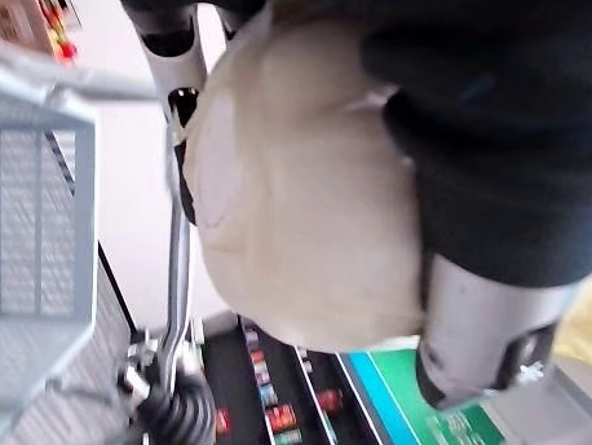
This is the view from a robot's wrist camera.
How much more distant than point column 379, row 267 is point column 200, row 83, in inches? 2.0
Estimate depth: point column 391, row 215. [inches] 2.9
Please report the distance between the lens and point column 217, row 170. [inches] 3.4
